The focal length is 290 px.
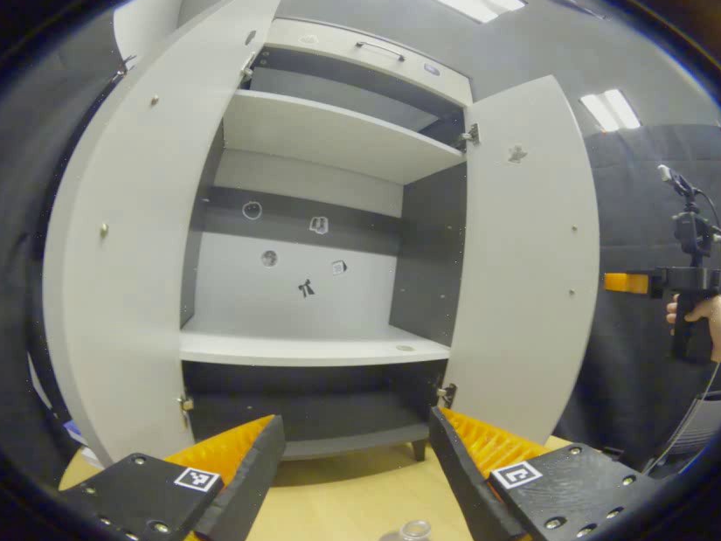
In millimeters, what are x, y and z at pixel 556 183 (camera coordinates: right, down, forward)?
(304, -153, 336)

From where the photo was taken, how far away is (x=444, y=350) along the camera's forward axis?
500mm

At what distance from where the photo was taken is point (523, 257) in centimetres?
39.4

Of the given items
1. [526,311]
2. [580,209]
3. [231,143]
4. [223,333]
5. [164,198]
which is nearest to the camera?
[164,198]

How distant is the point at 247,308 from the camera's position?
0.605 meters

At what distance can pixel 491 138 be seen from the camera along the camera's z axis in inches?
18.09

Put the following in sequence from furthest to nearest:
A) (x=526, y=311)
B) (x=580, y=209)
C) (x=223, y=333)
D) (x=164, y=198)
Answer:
1. (x=223, y=333)
2. (x=526, y=311)
3. (x=580, y=209)
4. (x=164, y=198)

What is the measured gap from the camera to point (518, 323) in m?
0.384

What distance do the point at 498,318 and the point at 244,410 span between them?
54.4 cm

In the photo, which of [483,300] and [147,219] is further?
[483,300]

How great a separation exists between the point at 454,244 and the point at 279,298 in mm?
420

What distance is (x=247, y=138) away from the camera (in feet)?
1.696

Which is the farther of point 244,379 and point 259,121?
point 244,379

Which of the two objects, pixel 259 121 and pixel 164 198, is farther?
pixel 259 121

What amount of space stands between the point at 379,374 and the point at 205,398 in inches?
18.34

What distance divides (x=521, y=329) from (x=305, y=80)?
0.704 meters

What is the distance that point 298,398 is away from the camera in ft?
1.930

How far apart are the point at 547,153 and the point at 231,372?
0.817 meters

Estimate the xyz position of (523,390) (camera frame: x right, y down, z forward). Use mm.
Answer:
(257, 207, 343)

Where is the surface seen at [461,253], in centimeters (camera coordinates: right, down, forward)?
(20.4, -3.9, 53.9)

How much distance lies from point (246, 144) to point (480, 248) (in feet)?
1.859

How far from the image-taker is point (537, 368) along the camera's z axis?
1.096ft

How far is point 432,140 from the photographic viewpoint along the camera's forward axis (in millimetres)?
499
